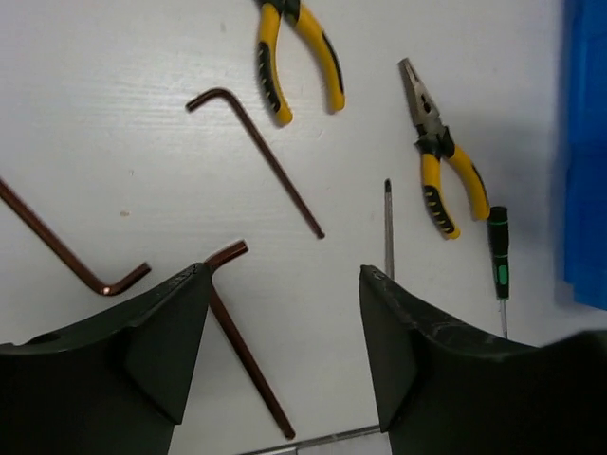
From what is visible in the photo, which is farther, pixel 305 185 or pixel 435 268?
pixel 435 268

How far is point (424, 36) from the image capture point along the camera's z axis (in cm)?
32.3

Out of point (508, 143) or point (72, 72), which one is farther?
point (508, 143)

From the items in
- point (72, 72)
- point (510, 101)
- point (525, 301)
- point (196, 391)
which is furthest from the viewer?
point (525, 301)

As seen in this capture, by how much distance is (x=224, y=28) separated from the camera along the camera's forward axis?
27.1 cm

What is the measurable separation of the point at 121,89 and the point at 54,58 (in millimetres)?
43

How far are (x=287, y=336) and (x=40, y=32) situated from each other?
0.921 ft

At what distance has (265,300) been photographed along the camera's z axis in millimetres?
307

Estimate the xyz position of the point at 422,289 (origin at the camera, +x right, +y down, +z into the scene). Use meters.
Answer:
(0.121, 0.056, 0.355)

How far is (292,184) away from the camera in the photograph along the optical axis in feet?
0.98

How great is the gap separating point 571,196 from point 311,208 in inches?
11.28

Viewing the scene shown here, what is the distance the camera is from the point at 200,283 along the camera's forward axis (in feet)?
0.46

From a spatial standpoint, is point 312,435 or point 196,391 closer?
point 196,391

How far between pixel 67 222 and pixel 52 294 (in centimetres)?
5.2

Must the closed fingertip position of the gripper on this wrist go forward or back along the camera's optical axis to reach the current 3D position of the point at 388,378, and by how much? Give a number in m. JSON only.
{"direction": "back", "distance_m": 0.047}

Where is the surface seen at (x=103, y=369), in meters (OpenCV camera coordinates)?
(-0.037, 0.027, 0.071)

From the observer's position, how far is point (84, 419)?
2.66 inches

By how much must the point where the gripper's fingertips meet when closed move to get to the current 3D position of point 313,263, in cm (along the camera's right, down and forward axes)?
(2.0, 1.1, 16.7)

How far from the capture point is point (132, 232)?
0.27m

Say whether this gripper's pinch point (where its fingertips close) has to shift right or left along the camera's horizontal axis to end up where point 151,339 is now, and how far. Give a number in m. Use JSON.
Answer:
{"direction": "left", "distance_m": 0.031}

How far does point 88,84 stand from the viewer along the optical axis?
0.815 feet

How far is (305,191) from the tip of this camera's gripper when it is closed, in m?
0.17

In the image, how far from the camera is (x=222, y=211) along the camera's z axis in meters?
0.29

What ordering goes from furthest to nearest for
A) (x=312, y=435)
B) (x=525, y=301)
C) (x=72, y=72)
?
(x=525, y=301)
(x=312, y=435)
(x=72, y=72)

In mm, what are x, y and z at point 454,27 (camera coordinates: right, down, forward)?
(142, -183, 331)

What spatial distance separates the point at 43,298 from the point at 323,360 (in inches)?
8.86

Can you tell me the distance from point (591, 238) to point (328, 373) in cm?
29.5
